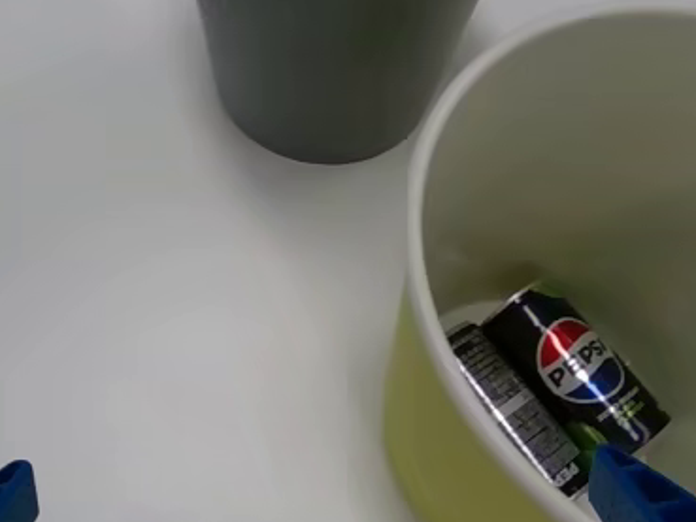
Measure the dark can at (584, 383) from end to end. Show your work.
Physical span ≈ 10.2 cm
Edges: (513, 298), (638, 449)
Apparent span = √((638 − 513)² + (449 − 298)²) = 196 px
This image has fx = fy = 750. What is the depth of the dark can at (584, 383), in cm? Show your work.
Depth = focal length × physical span ÷ apparent span = 750 × 10.2 ÷ 196 = 39.0 cm
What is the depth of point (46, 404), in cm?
41.6
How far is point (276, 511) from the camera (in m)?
0.403
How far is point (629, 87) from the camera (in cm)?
30.0
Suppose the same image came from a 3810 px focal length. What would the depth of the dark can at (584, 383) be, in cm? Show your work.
Depth = focal length × physical span ÷ apparent span = 3810 × 10.2 ÷ 196 = 198.3 cm
